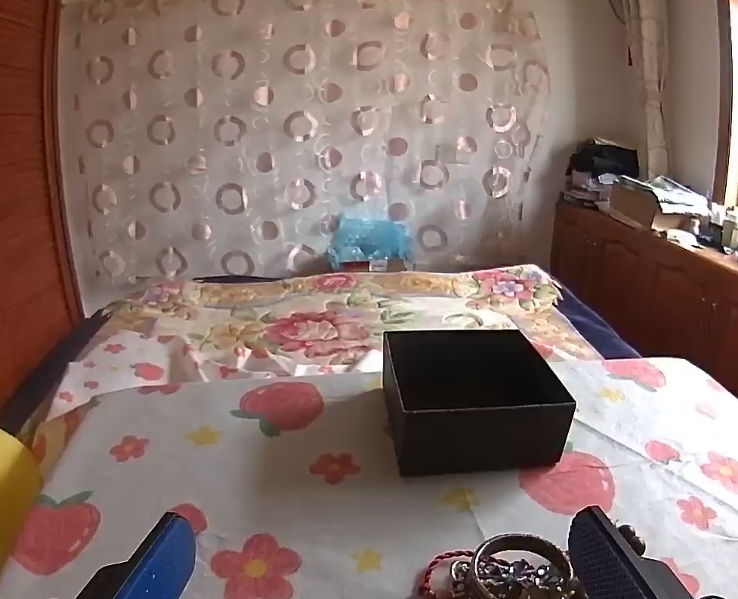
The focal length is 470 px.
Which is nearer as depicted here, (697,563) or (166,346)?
(697,563)

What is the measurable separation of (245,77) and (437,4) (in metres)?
0.942

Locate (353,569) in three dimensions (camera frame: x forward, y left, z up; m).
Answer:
(0.235, 0.010, -0.155)

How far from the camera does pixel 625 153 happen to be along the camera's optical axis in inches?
77.78

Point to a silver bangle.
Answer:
(523, 561)

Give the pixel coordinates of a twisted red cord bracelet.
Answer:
[438,576]

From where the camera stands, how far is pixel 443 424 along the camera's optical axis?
297 mm

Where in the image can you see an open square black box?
(478, 403)

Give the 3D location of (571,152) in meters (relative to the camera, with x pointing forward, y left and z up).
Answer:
(2.192, -1.035, 0.811)

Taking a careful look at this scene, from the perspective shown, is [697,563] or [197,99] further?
[197,99]

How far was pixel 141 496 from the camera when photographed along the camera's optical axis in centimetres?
28.4

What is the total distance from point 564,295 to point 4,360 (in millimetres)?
1596

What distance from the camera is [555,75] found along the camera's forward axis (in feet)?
6.705

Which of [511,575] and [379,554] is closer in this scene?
[511,575]

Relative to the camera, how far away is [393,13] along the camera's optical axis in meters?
1.876

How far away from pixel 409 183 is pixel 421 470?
2.004 m

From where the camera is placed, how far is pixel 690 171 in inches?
68.60

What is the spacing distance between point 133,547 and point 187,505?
0.051m

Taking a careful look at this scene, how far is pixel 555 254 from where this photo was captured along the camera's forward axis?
2.333 m

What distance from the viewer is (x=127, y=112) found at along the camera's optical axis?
1.840 metres
